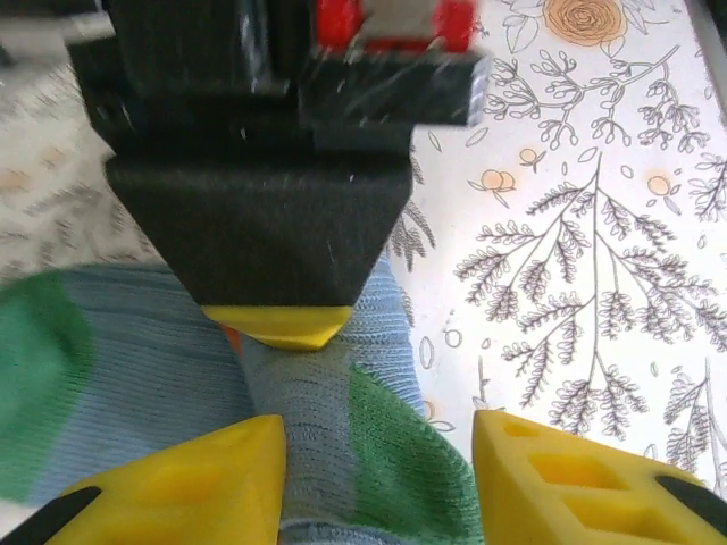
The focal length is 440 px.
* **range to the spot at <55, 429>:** 5.4 inches
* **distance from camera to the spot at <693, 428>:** 5.9 inches
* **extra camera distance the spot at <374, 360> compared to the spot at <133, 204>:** 1.4 inches
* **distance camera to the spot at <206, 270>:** 3.7 inches
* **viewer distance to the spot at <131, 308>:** 5.7 inches
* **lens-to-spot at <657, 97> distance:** 7.8 inches
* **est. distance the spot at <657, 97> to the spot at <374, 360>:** 7.2 inches
